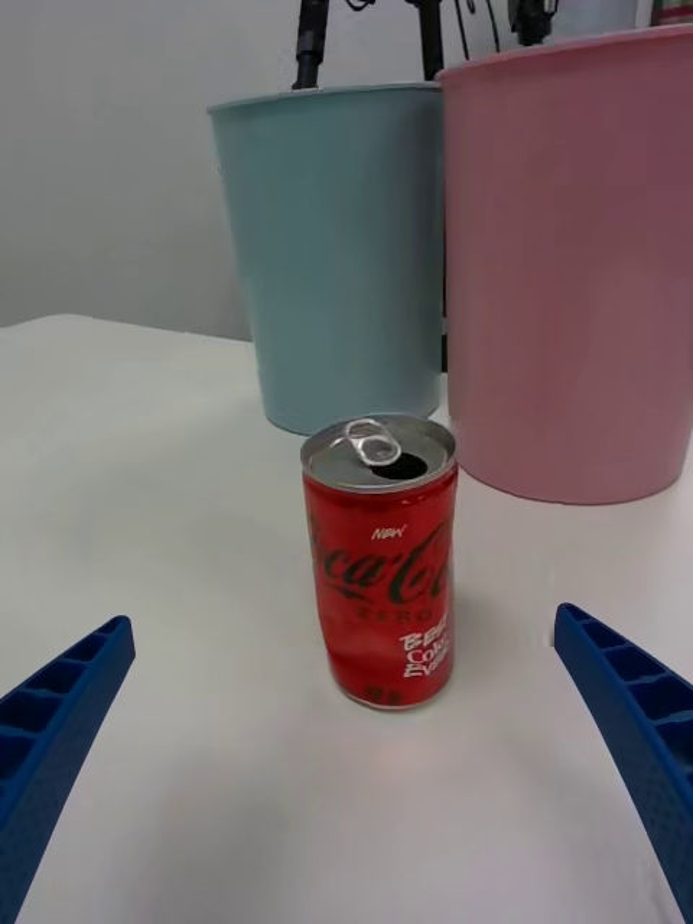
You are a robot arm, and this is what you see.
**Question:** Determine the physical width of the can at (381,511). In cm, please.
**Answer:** 4.7 cm, roughly.

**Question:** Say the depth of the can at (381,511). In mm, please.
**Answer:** 171 mm or so.

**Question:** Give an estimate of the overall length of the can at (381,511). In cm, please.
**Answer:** I'd put the can at (381,511) at 11.1 cm.

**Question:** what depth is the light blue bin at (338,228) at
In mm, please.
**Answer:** 350 mm.

